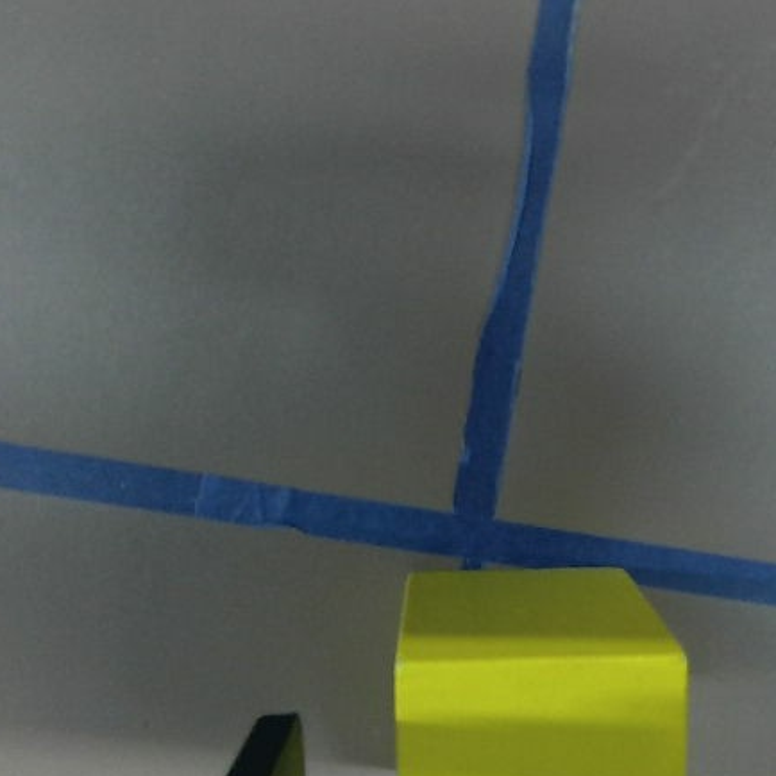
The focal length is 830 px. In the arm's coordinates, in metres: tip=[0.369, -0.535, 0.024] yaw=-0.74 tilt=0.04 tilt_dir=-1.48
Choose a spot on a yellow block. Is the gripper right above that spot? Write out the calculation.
Yellow block: pixel (542, 678)
Going straight down, the gripper lands at: (550, 727)
Offset right in the picture ≈ -0.003 m
Offset up in the picture ≈ 0.019 m
Picture right, in the arm's axes = (cos(yaw), sin(yaw)) = (cos(-0.74), sin(-0.74)) = (0.738, -0.674)
Picture up, in the arm's axes = (-sin(yaw), cos(yaw)) = (0.674, 0.738)
Move = offset right × picture right + offset up × picture up = -0.003 × (0.738, -0.674) + 0.019 × (0.674, 0.738) = (0.011, 0.016) m
Goal = tip + move = (0.369, -0.535) + (0.011, 0.016) = (0.380, -0.519) m
Distance to move = √(0.011² + 0.016²) = 0.019 m
Lined up (within 0.02 m)? 0.019 < 0.02, so yes
